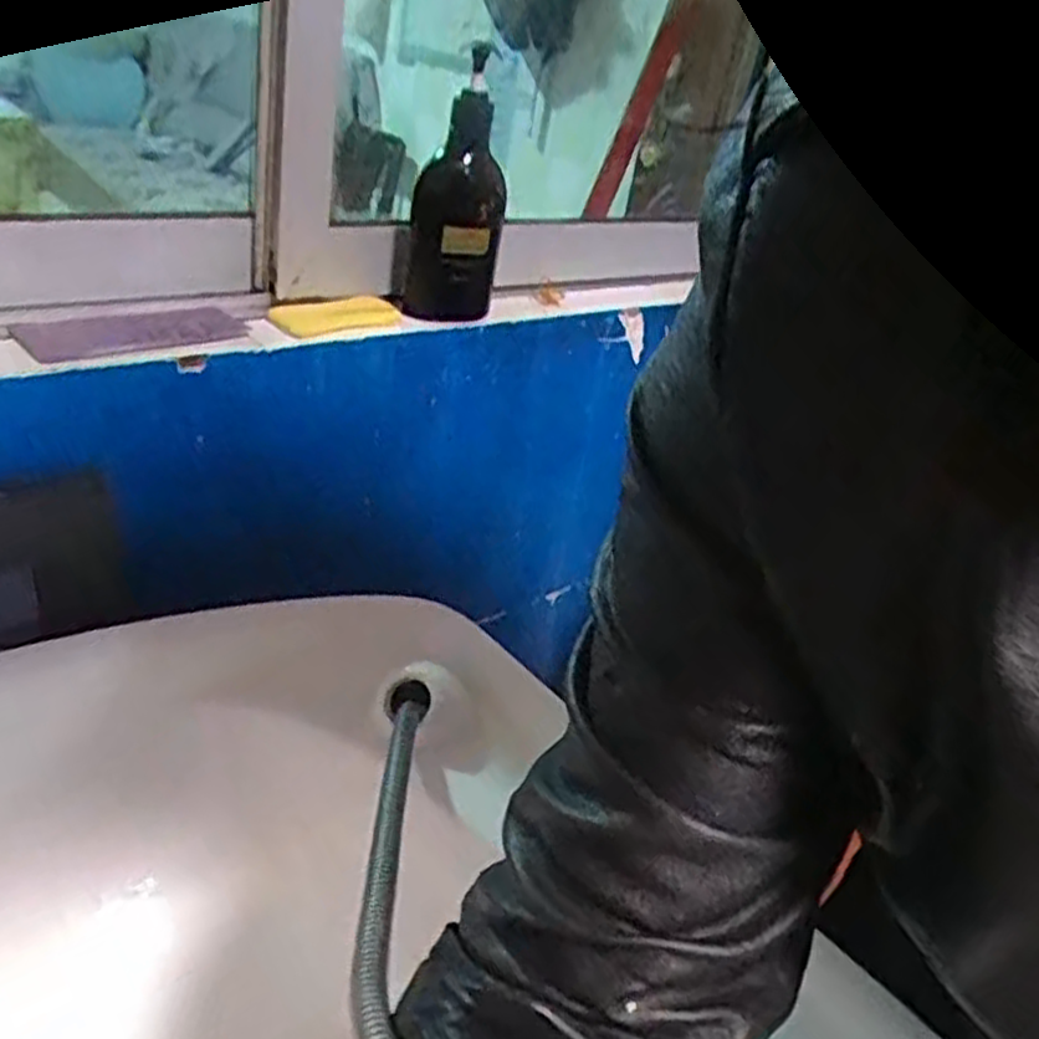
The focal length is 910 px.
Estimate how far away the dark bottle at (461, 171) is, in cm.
68.3
